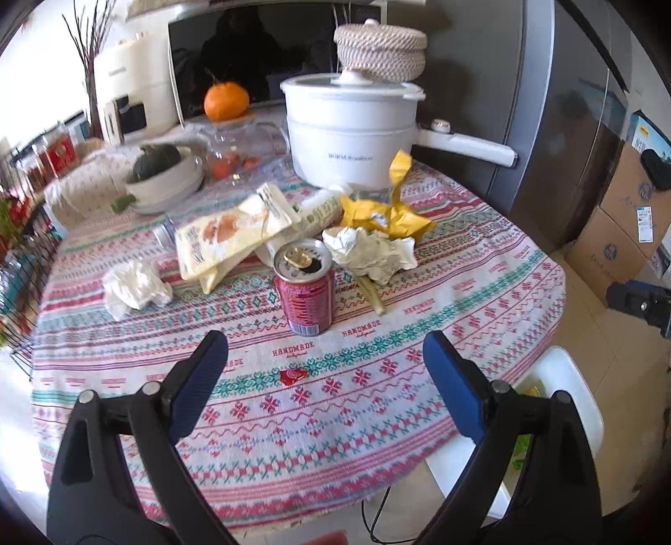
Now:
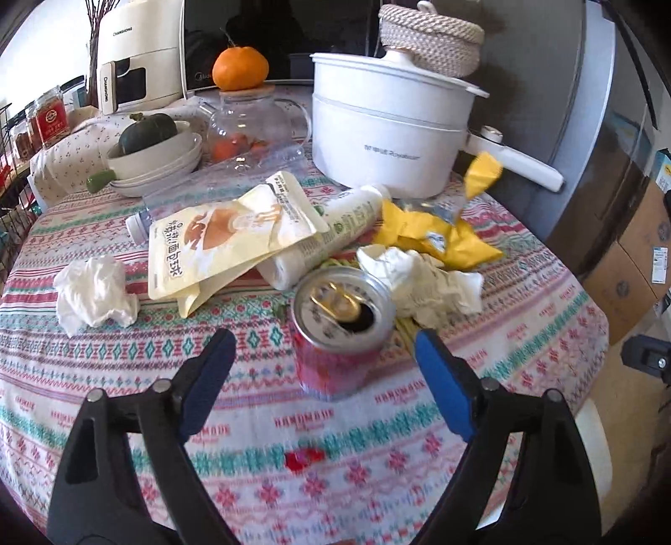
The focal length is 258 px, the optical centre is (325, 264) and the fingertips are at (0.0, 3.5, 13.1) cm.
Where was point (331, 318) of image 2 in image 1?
[295, 267]
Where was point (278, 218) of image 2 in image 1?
[266, 217]
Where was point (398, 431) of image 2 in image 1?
[361, 356]
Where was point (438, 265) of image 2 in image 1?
[384, 236]
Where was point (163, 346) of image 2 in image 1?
[193, 314]
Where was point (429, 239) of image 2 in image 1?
[374, 219]
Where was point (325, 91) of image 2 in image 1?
[294, 116]
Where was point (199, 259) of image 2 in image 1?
[215, 250]
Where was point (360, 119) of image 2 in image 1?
[322, 135]
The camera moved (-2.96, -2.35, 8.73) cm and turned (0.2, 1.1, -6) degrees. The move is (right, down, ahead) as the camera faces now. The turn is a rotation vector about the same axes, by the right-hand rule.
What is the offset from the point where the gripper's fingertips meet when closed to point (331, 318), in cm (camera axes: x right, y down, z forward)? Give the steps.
In image 1: (295, 267)
Lens distortion: small
Without the rotation = (295, 267) rotated by (-0.2, -1.1, 6) degrees = (290, 264)
Shift in y = 264 - 318 = -54 px
Pixels from centre = 264 - 264 = 0 px
Depth = (focal length · move down - pixels from centre · move ahead) / shift = (258 · (-2.35) - 0 · 8.73) / (-54) = (-606.3 - 0) / (-54) = -606.3 / (-54) = 11.2 cm
Right of the camera = (x - centre x) · depth / focal length = (331 - 325) · 11.2 / 258 = 0.3 cm
Down from the camera = (y - centre y) · depth / focal length = (318 - 264) · 11.2 / 258 = 2.3 cm
From the fingertips = (right, down, depth) - fingertips = (0.3, 2.3, 11.2) - (0.0, 3.5, 13.1) = (0.3, -1.2, -1.9) cm
Between the fingers? maybe
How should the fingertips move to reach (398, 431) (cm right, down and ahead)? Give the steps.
In image 1: (361, 356)
Lens distortion: too large to triangulate
Depth by eye ≈ 14.3 cm
Right of the camera ≈ 5.0 cm
Down from the camera ≈ 11.4 cm
From the fingertips = (right, down, depth) - fingertips = (5.0, 11.4, 14.3) - (0.0, 3.5, 13.1) = (5.0, 7.9, 1.2) cm
Between the fingers? no
